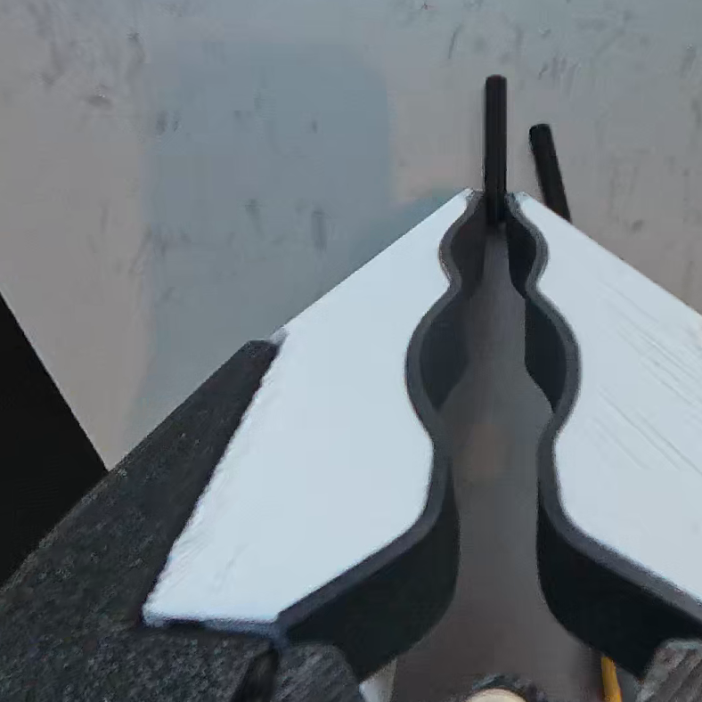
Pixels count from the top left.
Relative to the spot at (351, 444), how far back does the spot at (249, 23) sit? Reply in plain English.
Around 66 mm, I think.

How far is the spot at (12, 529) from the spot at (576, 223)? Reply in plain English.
That's roughly 192 mm.

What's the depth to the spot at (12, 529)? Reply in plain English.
Maybe 247 mm.

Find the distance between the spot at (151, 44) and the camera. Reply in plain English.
Its depth is about 152 mm.

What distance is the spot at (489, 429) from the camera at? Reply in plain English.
That's 154 mm.

